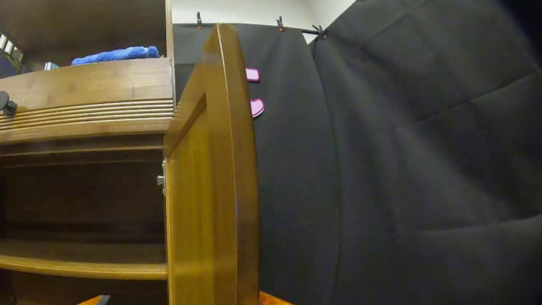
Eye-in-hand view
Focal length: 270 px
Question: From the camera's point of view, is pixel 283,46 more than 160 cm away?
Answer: No

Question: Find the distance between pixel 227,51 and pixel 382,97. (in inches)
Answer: The vector from pixel 227,51 to pixel 382,97 has a length of 37.8 in.

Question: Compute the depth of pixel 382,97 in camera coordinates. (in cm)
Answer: Pixel 382,97 has a depth from the camera of 94.0 cm.

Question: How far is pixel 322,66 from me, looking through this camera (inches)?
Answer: The camera is separated from pixel 322,66 by 46.3 in.

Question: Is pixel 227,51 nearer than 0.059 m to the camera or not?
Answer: No

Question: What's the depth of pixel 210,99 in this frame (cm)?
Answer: The camera sees pixel 210,99 at a depth of 12.9 cm.

